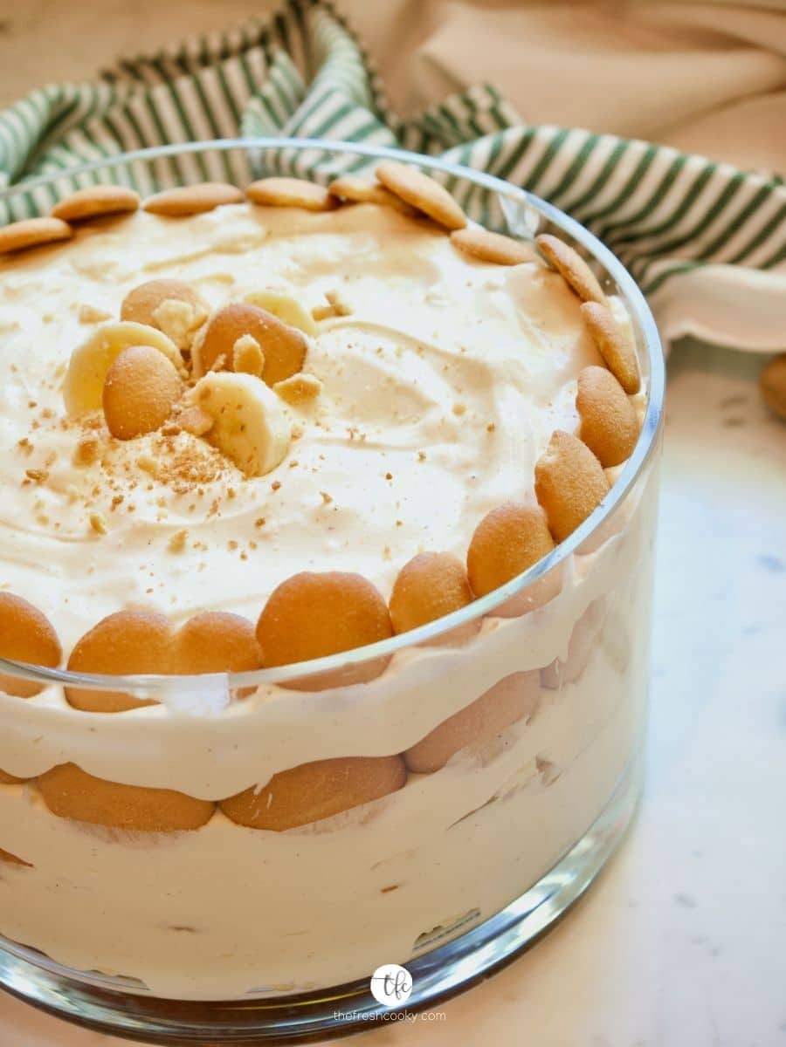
distance camera the banana slice @ (x=103, y=359)
No need to be exact.

554 mm

I'd like the real length of the banana slice @ (x=103, y=359), please. No need to be exact.

32 mm

